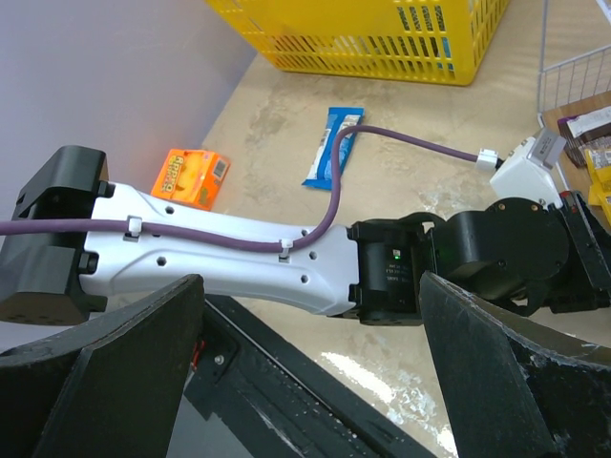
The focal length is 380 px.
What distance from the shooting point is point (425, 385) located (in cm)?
42.7

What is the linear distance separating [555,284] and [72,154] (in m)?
0.366

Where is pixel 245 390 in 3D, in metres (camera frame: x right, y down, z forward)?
(-0.095, 0.220, 0.529)

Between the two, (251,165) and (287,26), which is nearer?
(287,26)

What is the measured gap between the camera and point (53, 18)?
55.4cm

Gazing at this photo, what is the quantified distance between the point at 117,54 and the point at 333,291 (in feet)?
2.014

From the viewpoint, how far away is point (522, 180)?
1.074 feet

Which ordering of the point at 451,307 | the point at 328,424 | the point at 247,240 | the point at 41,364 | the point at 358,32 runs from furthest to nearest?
the point at 358,32, the point at 328,424, the point at 247,240, the point at 451,307, the point at 41,364

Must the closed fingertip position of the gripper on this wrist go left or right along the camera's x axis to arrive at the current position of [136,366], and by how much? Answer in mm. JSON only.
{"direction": "left", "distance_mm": 43}

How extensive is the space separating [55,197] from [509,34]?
0.584 m

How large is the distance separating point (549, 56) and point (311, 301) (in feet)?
1.537

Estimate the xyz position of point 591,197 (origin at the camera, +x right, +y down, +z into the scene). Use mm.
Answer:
(292, -40, 390)

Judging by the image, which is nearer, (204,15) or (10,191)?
(10,191)

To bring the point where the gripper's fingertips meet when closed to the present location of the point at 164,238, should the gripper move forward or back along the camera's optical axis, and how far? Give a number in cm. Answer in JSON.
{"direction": "forward", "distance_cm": 7.6}

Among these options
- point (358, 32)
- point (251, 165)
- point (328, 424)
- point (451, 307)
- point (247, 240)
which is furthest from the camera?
point (251, 165)

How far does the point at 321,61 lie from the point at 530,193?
431 millimetres

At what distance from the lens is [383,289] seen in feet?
0.898

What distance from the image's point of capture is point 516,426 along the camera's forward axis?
0.255 feet

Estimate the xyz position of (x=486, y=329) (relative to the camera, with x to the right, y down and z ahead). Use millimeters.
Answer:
(42, 23, 91)

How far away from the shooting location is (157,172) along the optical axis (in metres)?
0.767

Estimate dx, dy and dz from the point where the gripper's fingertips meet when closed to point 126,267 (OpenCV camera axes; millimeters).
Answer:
(-105, 1, 63)

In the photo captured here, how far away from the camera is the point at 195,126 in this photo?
78.7cm

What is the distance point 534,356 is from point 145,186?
79.8cm

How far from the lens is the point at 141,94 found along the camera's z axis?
2.251 ft

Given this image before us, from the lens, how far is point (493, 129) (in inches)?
19.21

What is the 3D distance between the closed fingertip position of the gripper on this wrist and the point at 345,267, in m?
0.125

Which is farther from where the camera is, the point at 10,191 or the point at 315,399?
the point at 10,191
